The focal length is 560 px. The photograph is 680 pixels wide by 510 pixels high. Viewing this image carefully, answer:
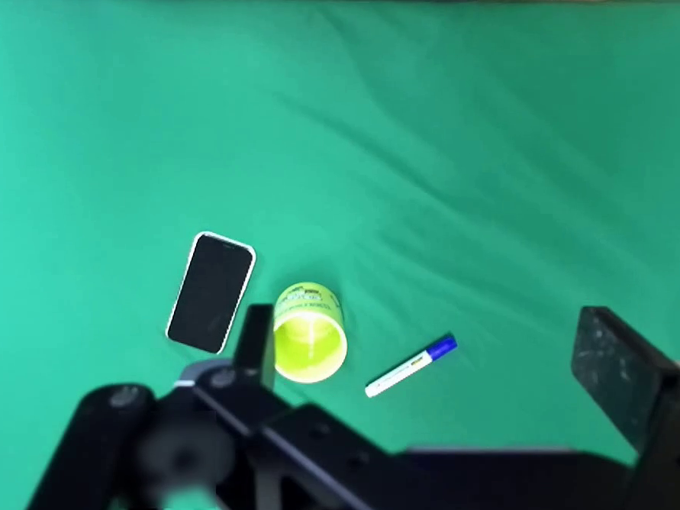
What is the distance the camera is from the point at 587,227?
68.7cm

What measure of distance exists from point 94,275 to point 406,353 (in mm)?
401

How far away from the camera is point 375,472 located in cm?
8.2

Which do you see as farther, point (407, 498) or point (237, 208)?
point (237, 208)

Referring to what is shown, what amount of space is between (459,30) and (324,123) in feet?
0.577

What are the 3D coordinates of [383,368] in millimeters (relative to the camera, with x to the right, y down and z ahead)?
(56, 148, 730)

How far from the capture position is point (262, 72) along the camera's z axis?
0.612 metres

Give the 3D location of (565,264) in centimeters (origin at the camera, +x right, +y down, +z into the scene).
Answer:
(27.7, 1.2, 70.0)

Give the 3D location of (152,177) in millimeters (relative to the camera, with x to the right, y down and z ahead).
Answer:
(-217, -89, 640)

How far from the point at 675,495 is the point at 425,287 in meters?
0.626

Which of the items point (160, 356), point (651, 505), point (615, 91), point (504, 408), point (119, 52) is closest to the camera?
point (651, 505)

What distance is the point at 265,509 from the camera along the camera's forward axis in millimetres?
98

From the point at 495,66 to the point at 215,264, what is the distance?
1.289ft

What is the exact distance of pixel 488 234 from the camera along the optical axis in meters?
0.683

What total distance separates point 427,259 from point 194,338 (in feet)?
1.003

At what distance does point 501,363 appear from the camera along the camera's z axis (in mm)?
737

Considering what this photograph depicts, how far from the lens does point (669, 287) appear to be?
2.352 ft

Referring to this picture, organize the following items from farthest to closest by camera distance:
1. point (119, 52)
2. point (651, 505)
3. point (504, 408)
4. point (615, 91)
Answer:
point (504, 408)
point (615, 91)
point (119, 52)
point (651, 505)

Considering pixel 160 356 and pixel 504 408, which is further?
pixel 504 408

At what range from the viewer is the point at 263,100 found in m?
0.621

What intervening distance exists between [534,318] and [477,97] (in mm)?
288

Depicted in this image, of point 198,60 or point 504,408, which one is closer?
point 198,60

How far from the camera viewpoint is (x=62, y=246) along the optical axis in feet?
2.159
